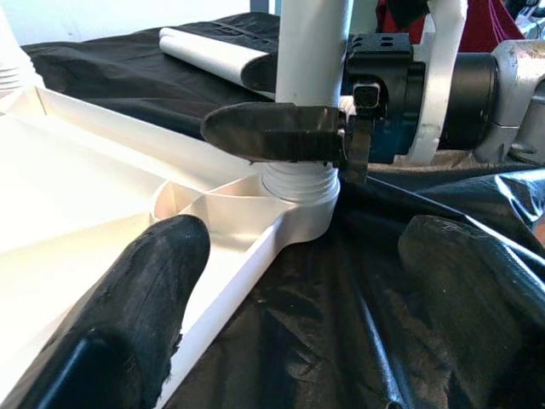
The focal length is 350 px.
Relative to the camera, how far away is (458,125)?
0.159m

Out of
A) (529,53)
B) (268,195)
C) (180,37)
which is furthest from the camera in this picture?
(180,37)

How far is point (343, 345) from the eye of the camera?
0.166 metres

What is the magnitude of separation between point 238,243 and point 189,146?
93 mm

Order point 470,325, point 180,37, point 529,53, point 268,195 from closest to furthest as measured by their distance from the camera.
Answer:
point 470,325 → point 529,53 → point 268,195 → point 180,37

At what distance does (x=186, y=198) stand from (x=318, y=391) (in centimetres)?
13.0

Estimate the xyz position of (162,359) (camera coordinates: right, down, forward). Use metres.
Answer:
(-0.023, 0.031, 0.068)

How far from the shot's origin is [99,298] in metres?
0.060

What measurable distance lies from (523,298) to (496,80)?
12.7 cm

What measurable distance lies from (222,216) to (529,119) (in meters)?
0.163

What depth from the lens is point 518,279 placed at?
6.3 centimetres

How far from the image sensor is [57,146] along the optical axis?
11.15 inches

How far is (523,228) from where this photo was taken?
0.229m

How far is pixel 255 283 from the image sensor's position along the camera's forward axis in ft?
0.634

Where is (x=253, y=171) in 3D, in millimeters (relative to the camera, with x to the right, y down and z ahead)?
(-16, -23, 242)

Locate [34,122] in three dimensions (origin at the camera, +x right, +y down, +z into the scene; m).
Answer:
(-0.225, -0.077, 0.317)

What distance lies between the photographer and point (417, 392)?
0.149m

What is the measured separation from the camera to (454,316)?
7.6 centimetres

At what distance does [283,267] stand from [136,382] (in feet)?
0.490

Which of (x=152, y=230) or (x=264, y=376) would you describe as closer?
(x=152, y=230)

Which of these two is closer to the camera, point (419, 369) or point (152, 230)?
point (152, 230)

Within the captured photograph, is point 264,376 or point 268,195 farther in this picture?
point 268,195
